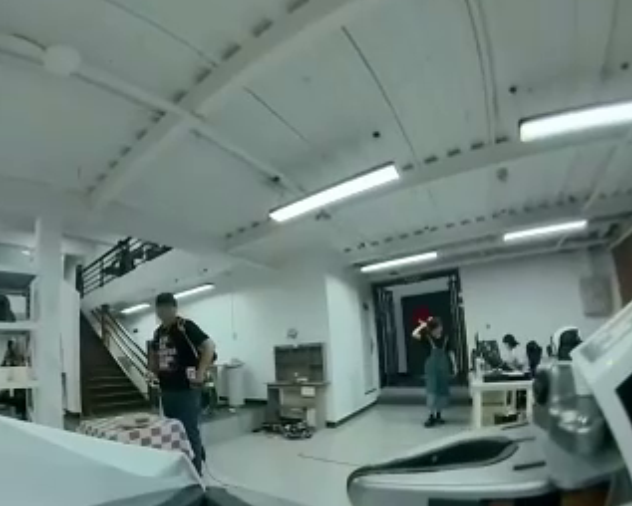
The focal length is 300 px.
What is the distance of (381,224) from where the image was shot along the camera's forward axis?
181.36 inches

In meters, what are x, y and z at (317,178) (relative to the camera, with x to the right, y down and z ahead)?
(0.035, -0.751, 3.243)

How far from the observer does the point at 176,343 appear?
2.067 meters

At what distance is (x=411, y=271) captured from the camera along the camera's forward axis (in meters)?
6.450

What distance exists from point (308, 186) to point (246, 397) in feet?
11.551

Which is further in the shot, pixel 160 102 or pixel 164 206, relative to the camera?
pixel 164 206

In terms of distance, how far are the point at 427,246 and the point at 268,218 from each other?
260.2cm

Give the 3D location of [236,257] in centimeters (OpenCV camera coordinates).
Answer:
(-115.1, 4.6, 444.3)

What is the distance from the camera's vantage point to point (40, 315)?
5.528ft

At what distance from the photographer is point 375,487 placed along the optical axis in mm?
144

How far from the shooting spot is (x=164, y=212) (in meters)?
3.242

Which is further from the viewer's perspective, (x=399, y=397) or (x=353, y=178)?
(x=399, y=397)

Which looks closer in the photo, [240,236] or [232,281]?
[240,236]

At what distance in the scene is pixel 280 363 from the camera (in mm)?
4644

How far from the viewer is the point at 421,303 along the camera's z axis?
6606 millimetres

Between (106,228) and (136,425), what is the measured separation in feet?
7.009

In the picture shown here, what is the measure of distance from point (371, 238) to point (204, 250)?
258.6 cm

